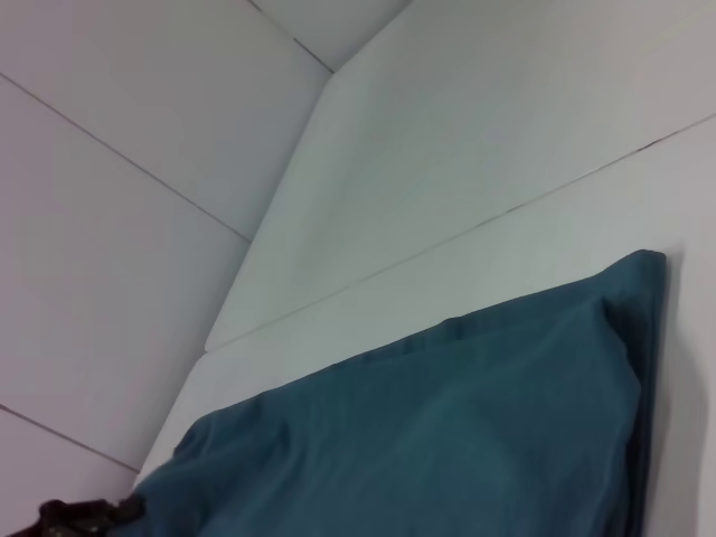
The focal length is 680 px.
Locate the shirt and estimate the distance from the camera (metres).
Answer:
(448, 437), 0.420 metres

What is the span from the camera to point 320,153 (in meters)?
1.031

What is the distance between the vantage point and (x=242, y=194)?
3.543ft

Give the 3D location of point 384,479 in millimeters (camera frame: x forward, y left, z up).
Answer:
(449, -13, -137)

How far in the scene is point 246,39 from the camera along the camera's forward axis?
3.733ft

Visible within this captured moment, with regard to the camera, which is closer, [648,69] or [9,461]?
[648,69]

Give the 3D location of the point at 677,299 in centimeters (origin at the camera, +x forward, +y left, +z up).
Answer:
(33.9, -15.5, -1.4)

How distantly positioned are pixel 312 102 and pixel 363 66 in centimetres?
12.7

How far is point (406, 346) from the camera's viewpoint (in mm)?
518

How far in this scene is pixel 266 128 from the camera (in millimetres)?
1131

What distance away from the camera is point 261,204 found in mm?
1096

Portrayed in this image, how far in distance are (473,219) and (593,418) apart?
236 mm

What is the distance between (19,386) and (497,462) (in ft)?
2.246

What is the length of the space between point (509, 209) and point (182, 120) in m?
0.684

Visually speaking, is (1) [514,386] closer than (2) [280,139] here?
Yes

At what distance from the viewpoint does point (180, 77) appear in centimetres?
105.2

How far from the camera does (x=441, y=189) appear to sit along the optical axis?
2.039 feet

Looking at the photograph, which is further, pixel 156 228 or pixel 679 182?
pixel 156 228
